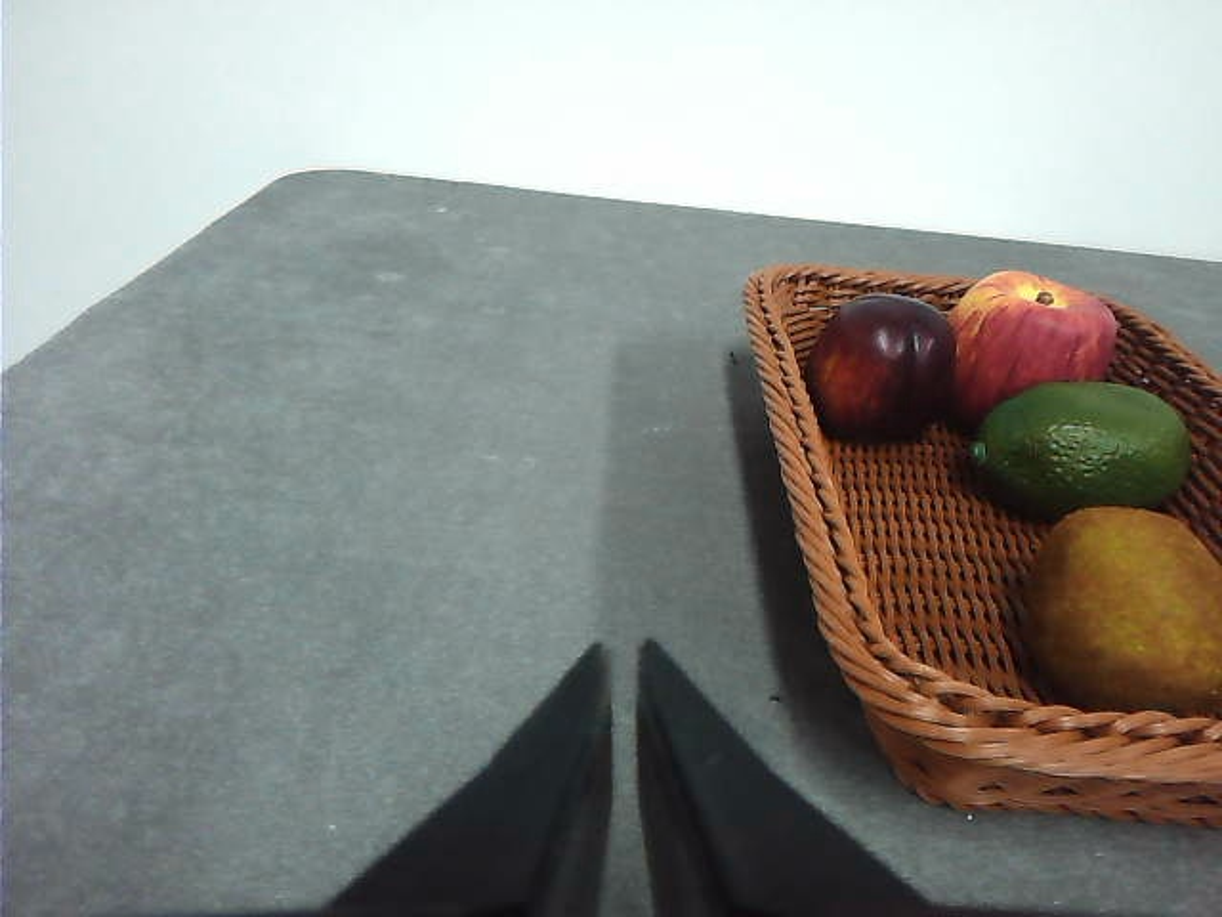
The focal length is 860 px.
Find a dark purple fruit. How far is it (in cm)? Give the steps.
Pixel: (883, 365)
Edges: (880, 293), (880, 440)
Size in pixels = 440 - 293 = 147 px
Real size ~ 6.4 cm
Distance = focal length * real size / size in pixels = 860 * 6.4 / 147 = 37.4 cm
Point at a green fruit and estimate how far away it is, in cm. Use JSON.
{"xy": [1083, 446], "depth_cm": 32.4}
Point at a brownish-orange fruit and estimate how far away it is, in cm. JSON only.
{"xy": [1127, 608], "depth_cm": 24.2}
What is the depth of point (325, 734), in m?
0.25
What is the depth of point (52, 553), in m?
0.30
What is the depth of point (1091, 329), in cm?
36.2
